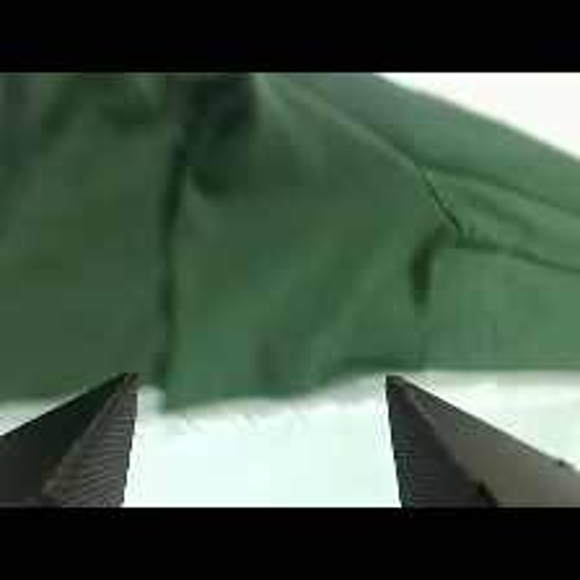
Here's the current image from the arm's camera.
Of the two, the spot at pixel 475,223 and the spot at pixel 262,319, which is closest to the camera? Answer in a sentence. Answer: The spot at pixel 262,319 sits closer.
How much distance separates the camera from the spot at pixel 480,374 in centimeters? Tell me briefly. Answer: Close to 43.7 cm.
The spot at pixel 485,99 is less than 90 cm from camera, true? Answer yes or no. Answer: Yes.
Estimate the distance from the camera to the spot at pixel 141,151. (in centimeters) Tell me briefly. Answer: Estimated at 26.9 cm.
